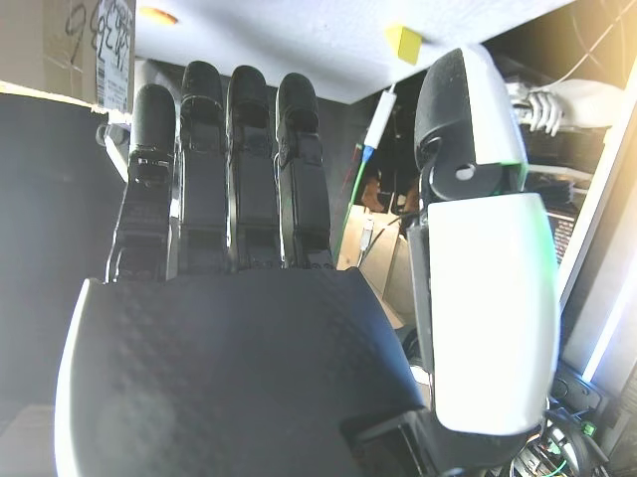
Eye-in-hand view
Tell me if the spot at pixel (74, 91) is beyond 43 cm from the camera.
a) No
b) Yes

a)

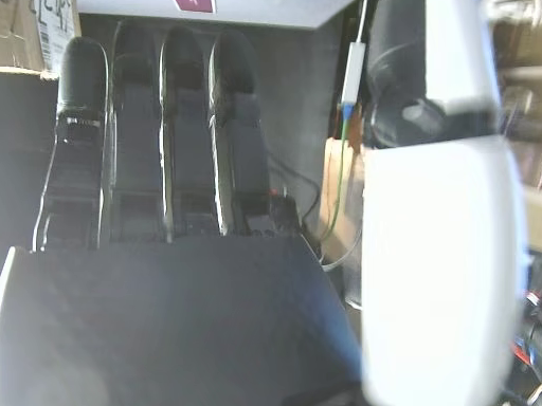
Tell me if the spot at pixel (273, 77) is beyond 190 cm from the camera.
a) No
b) Yes

a)

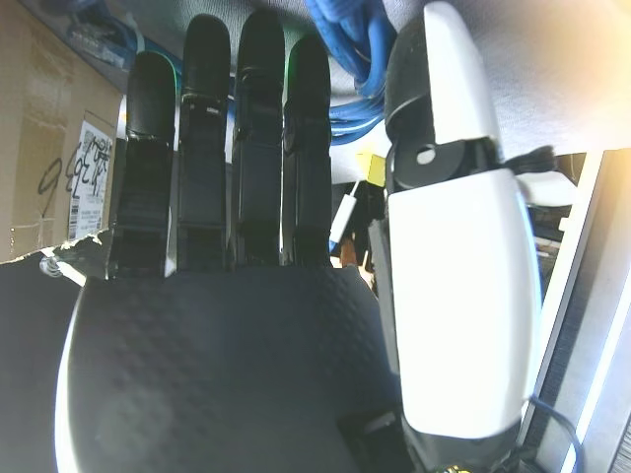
Tell me if the spot at pixel (596, 381) is beyond 83 cm from the camera.
a) No
b) Yes

a)

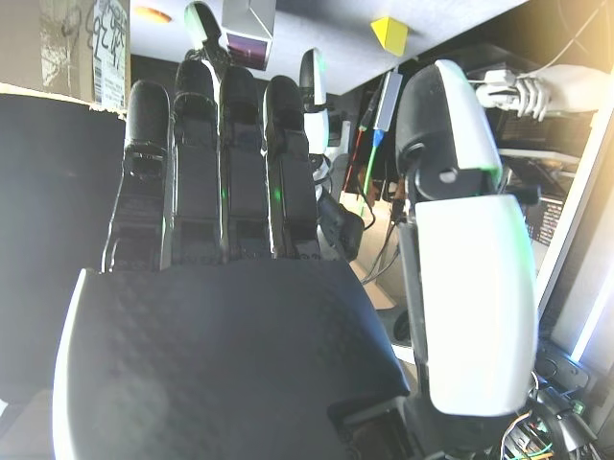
Tell me if the spot at pixel (83, 83) is beyond 60 cm from the camera.
a) No
b) Yes

a)

